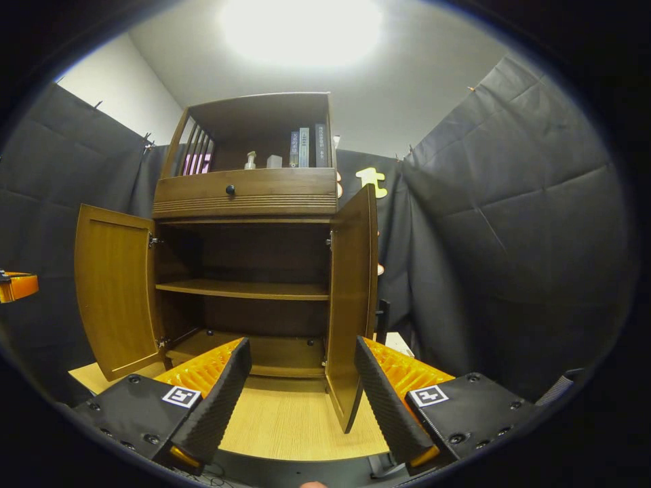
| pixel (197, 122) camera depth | 693 millimeters. |
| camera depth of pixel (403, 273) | 1251 millimeters. |
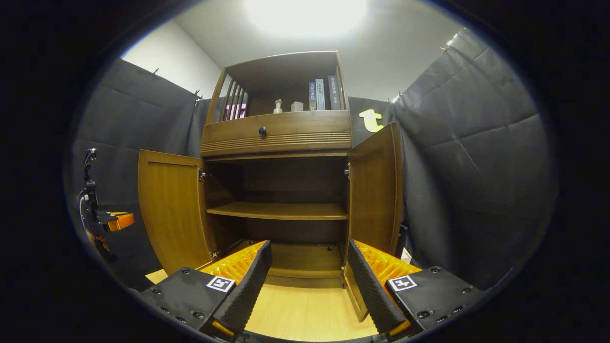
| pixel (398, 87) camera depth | 1280 millimeters. |
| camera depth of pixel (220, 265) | 86 millimeters. |
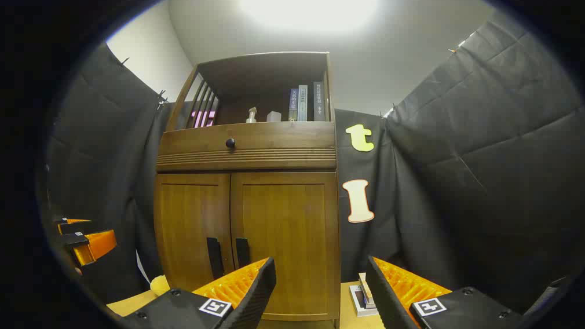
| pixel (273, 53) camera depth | 650 millimeters. |
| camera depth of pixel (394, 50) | 1294 millimeters. |
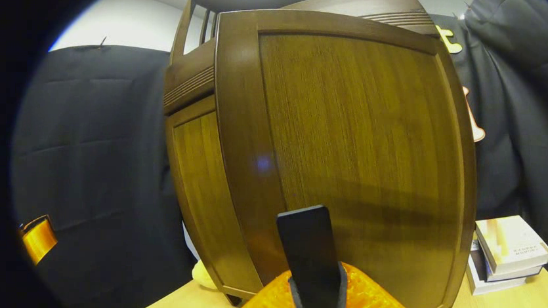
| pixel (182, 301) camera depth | 508 millimeters. |
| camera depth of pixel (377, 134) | 150 millimeters. |
